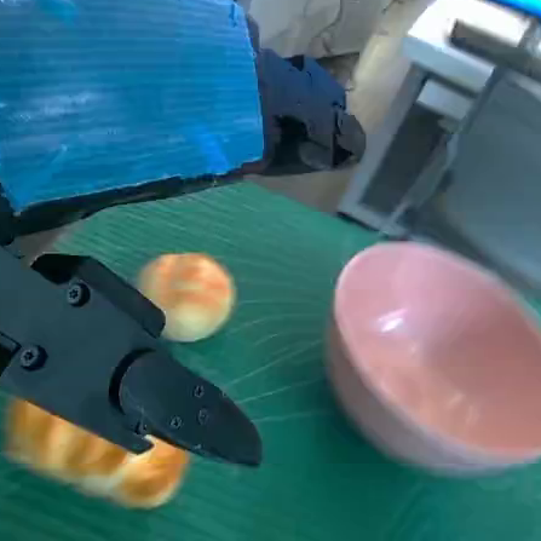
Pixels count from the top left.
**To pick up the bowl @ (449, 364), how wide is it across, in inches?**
I'd estimate 6.9in.

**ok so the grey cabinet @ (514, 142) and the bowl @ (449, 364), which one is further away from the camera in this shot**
the grey cabinet

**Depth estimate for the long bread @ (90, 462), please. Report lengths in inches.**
It's 9.8in away.

